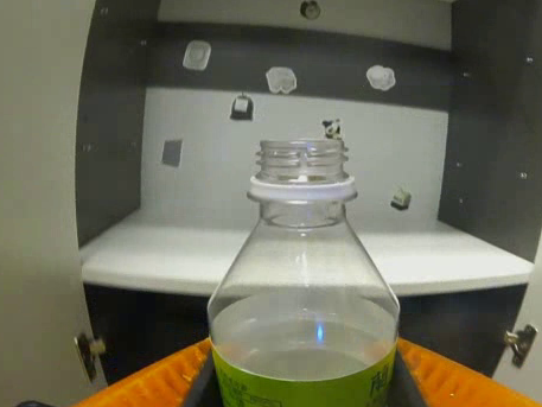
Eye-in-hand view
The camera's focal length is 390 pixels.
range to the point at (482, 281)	33 cm
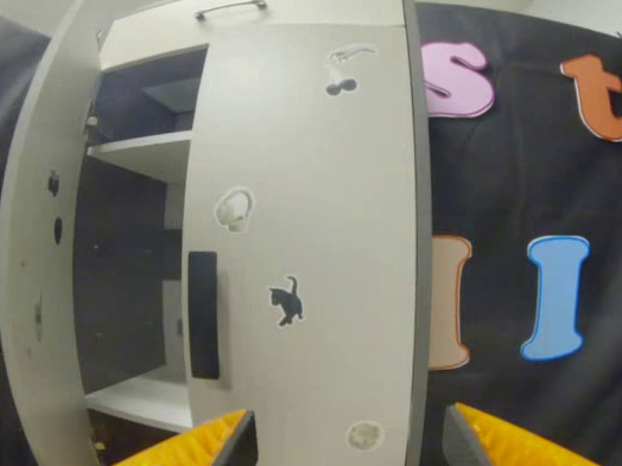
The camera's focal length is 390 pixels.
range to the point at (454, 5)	79 cm
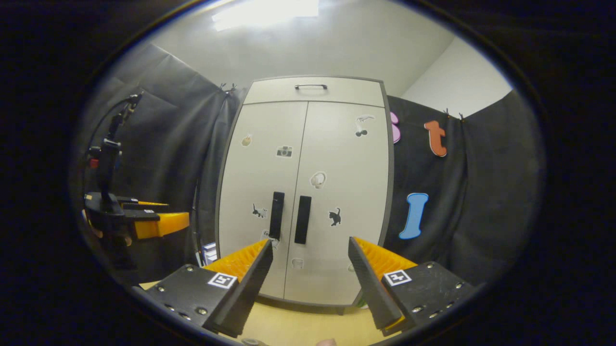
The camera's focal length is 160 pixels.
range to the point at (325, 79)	48 cm
